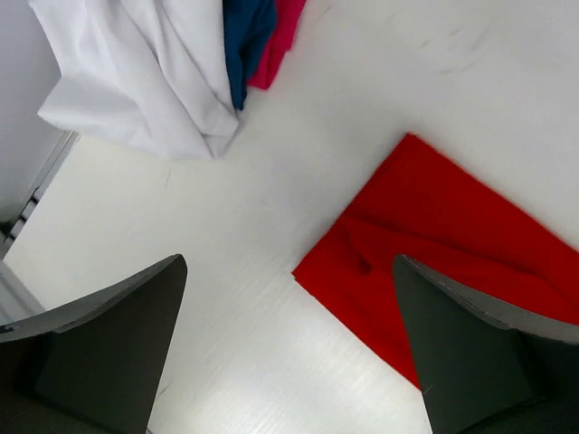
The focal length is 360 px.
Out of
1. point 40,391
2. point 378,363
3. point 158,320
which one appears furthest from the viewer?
point 378,363

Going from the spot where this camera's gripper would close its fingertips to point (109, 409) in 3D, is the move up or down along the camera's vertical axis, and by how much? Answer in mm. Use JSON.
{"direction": "down", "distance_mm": 31}

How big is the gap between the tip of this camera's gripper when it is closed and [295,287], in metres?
0.167

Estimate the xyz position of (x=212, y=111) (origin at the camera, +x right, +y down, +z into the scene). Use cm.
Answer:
(-5.6, -9.0, 28.4)

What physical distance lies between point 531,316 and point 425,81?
235 millimetres

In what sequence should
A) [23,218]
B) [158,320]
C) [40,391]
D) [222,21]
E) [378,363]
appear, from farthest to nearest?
[23,218] → [378,363] → [222,21] → [158,320] → [40,391]

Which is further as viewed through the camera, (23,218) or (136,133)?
(23,218)

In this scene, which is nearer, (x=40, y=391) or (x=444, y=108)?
(x=40, y=391)

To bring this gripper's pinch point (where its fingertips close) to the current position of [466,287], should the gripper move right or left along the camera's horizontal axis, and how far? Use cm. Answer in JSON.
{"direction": "right", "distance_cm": 5.7}

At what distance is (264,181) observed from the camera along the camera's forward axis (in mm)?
314

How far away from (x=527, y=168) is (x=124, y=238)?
1.191ft

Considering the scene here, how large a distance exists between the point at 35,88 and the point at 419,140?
0.402 meters

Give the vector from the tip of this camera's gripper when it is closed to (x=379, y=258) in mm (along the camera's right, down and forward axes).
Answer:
(80, 10, 132)

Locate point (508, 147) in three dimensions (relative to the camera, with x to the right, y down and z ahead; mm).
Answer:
(167, -56, 253)

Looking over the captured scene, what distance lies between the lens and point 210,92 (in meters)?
0.281

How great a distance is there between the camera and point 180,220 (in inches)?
13.47

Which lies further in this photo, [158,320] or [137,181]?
[137,181]

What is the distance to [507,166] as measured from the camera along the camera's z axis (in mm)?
254

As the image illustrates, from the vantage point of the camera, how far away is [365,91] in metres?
0.283

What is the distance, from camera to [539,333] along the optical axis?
67mm

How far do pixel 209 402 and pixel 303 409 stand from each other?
9.6 centimetres

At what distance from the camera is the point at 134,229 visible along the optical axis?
1.179 ft

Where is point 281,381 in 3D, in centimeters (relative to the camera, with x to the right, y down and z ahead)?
(0.0, 14.3, 32.1)

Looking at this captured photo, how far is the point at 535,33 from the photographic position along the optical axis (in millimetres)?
245

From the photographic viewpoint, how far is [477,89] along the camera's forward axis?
10.16 inches

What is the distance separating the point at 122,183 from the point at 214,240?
0.385ft

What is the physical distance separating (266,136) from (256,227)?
80mm
